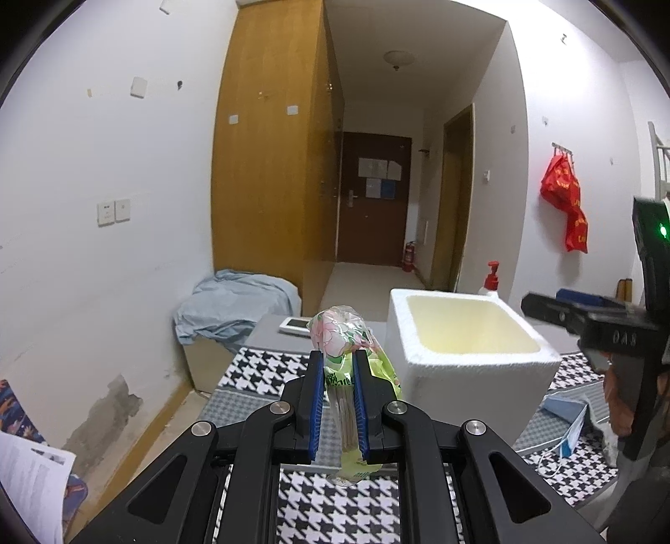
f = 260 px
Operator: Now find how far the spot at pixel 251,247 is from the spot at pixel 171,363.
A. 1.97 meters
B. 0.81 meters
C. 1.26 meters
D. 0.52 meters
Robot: B
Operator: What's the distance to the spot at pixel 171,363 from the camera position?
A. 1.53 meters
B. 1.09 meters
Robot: B
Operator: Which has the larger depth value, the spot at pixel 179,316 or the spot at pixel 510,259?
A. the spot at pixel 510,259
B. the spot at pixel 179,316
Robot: A
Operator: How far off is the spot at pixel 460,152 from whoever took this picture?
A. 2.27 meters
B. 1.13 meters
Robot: A
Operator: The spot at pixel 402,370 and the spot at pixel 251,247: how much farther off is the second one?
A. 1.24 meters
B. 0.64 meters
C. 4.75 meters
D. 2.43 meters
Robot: A
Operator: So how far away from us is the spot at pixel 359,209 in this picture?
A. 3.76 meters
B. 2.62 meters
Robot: A
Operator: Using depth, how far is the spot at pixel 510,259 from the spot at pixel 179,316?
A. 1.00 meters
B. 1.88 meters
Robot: B
